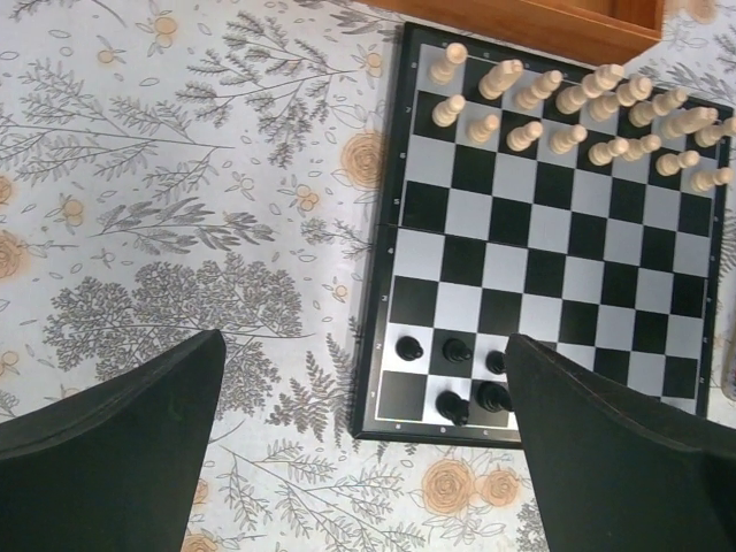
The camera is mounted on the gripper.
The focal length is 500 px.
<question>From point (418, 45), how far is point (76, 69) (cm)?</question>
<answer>approx. 21.9 cm</answer>
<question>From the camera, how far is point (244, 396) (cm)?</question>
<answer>approx. 32.1 cm</answer>
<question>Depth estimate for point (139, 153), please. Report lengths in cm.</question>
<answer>approx. 31.3 cm</answer>
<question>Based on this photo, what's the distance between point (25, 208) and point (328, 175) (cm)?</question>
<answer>approx. 18.6 cm</answer>
